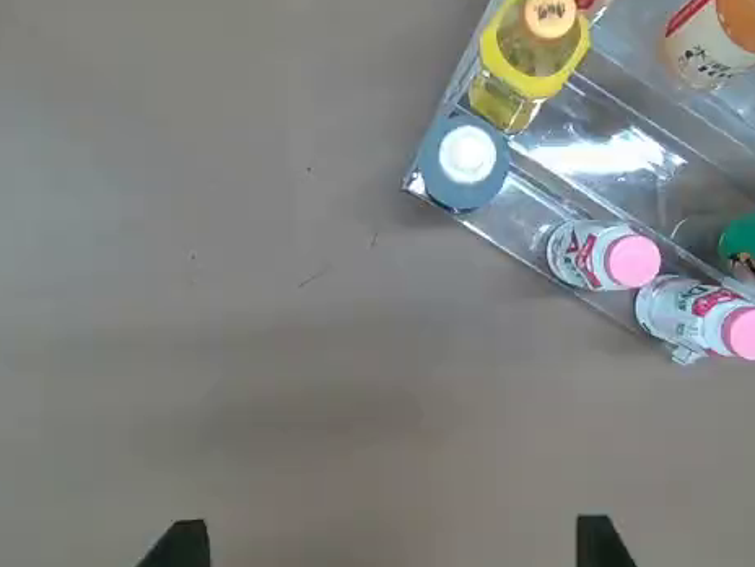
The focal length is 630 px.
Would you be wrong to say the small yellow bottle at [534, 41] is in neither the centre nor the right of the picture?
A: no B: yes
B: yes
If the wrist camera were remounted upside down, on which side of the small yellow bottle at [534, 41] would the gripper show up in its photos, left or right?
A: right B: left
A: right
